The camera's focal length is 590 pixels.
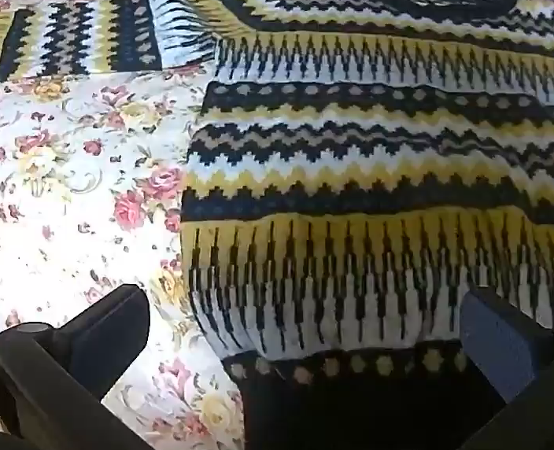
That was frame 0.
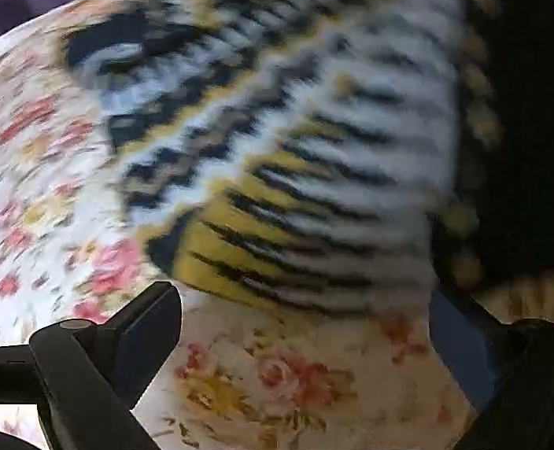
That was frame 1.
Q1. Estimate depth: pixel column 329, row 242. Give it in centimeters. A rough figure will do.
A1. About 20 cm from the camera.

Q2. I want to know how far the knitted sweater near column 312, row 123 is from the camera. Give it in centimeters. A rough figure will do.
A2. Somewhere near 23 cm.

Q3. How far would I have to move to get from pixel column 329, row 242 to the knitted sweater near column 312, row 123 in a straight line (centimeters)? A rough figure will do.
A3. 6 cm or so.

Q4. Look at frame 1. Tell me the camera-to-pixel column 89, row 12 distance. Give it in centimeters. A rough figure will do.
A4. Roughly 52 cm.

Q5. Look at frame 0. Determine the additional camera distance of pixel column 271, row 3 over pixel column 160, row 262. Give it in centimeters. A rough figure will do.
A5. The gap is 18 cm.

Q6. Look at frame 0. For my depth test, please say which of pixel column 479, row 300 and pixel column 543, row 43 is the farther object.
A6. Farther: pixel column 543, row 43

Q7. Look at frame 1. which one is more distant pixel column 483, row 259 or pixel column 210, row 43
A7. Pixel column 210, row 43 lies farther out.

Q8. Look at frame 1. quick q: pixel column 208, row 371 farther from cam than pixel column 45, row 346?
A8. Yep

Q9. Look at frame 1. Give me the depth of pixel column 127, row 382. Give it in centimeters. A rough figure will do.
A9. 11 cm or so.

